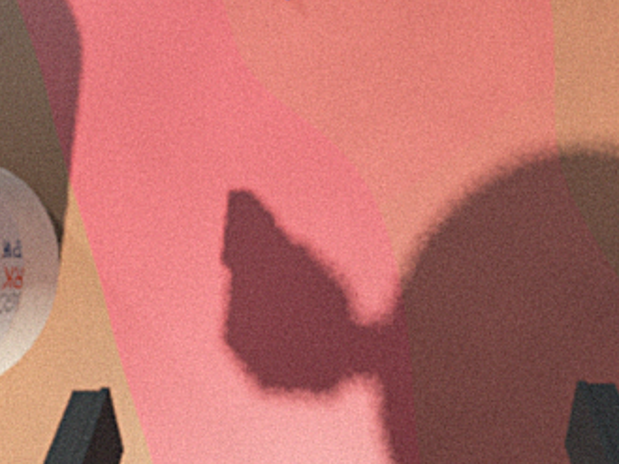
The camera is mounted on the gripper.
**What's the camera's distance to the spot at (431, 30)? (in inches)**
6.0 in

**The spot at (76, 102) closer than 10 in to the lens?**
yep

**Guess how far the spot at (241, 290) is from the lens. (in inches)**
6.2 in

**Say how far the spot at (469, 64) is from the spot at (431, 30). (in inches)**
0.4 in

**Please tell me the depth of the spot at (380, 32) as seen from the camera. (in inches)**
6.1 in

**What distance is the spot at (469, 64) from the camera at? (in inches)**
6.0 in

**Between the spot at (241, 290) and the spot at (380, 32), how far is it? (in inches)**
2.5 in

